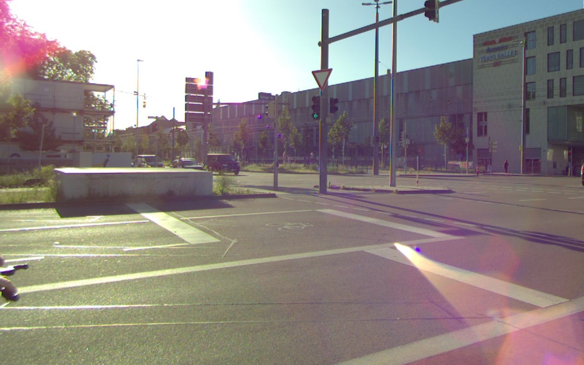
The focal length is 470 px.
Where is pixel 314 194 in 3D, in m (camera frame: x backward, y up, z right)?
(-14.19, -0.34, 0.70)

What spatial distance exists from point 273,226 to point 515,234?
4.32 metres

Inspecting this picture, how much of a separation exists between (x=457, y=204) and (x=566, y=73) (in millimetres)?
59571

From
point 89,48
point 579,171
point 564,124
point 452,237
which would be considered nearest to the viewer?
point 452,237

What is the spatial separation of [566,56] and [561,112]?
23.6ft

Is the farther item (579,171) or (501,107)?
(501,107)

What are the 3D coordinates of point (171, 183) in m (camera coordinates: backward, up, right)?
(-13.18, -0.01, -3.37)

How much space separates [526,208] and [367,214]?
485 centimetres

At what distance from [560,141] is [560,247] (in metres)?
68.9

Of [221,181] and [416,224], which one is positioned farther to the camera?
[221,181]

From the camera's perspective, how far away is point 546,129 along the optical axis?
6347 cm

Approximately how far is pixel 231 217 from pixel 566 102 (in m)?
65.9

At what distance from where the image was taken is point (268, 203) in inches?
469

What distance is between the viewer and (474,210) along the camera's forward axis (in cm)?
1152

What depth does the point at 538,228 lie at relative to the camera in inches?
352

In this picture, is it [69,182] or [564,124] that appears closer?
[69,182]

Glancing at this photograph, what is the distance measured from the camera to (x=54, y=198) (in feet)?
37.4

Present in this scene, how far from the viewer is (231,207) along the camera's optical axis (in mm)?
10985

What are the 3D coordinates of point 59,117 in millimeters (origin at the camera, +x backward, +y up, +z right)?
(-45062, 5979, -22320)

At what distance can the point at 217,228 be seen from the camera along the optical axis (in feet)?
28.2

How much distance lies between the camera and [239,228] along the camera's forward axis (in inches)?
332

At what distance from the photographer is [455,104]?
7545 centimetres

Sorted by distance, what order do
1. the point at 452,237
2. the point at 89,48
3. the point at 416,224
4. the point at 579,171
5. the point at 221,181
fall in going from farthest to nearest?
the point at 89,48, the point at 579,171, the point at 221,181, the point at 416,224, the point at 452,237
